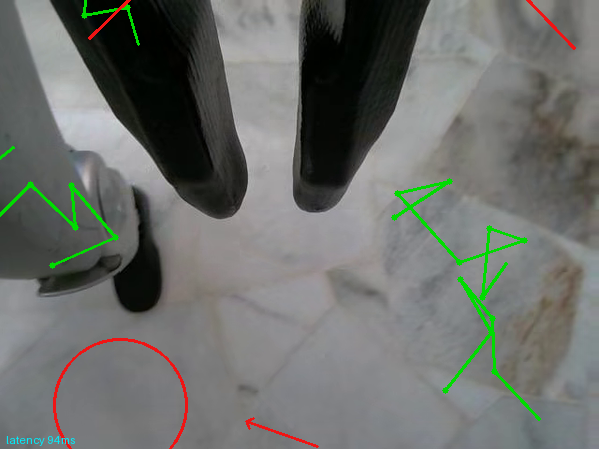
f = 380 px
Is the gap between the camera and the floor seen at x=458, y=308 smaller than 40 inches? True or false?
True

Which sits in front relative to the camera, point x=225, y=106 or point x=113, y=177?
Point x=225, y=106

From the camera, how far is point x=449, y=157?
27.6 inches

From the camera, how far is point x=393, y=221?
25.8 inches

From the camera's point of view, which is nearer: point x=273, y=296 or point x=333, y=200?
Point x=333, y=200

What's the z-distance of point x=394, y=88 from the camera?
2.5 inches

